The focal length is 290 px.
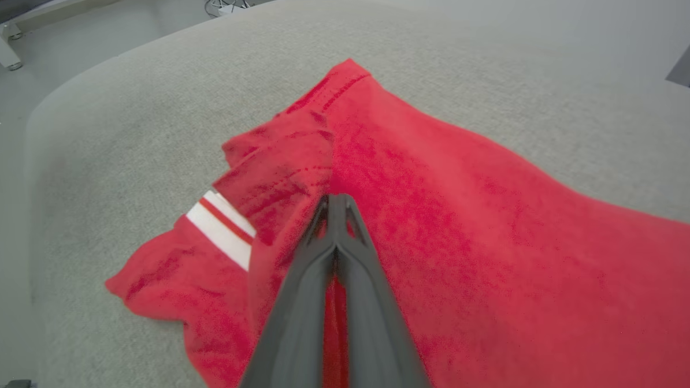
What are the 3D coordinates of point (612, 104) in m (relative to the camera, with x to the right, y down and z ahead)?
(0.191, -0.064, 0.196)

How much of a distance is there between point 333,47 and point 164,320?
0.265m

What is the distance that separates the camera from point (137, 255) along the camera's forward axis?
13.1 cm

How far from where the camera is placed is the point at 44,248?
0.500 ft

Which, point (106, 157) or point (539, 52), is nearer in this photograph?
point (106, 157)

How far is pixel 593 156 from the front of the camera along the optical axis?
0.518 feet

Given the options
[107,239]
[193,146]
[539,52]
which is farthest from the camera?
[539,52]

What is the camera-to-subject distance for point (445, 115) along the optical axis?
0.632 feet

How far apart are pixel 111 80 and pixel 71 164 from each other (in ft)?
0.397

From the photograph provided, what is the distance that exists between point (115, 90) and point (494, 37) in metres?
0.375

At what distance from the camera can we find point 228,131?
0.190 meters

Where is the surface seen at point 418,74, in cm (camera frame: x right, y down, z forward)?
(6.0, -9.9, 23.3)

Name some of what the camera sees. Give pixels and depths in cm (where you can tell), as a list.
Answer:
- garment (490, 242)
- white-striped cuff (222, 228): 13.2 cm

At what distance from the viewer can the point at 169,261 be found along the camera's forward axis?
0.127 meters

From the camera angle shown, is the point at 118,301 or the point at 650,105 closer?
the point at 118,301

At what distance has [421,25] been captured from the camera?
31.8 cm

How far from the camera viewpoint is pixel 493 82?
21.9 cm

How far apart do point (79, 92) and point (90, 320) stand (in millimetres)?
248
